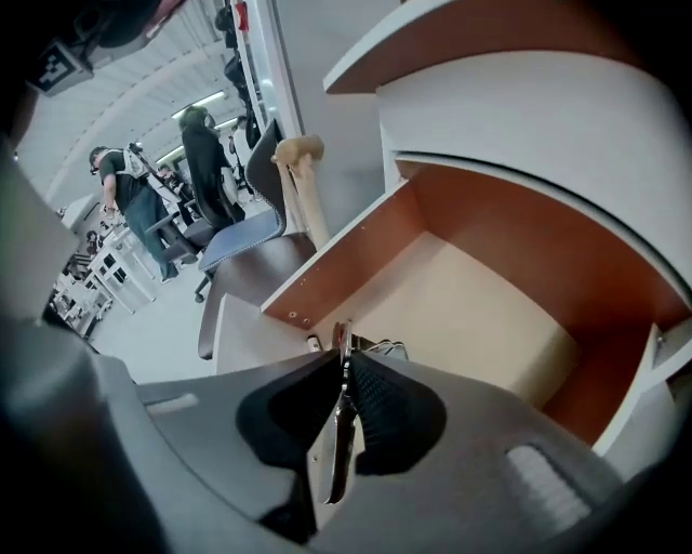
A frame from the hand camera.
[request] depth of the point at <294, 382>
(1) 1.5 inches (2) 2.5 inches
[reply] 2
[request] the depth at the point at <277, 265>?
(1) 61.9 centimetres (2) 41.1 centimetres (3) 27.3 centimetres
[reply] 2
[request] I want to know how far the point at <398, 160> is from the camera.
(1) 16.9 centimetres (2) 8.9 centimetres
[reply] 1
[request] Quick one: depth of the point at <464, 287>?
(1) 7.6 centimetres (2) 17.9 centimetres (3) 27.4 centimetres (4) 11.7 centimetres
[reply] 2
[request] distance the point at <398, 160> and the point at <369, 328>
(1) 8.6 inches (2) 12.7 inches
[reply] 1
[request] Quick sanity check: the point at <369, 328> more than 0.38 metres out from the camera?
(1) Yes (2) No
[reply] 2
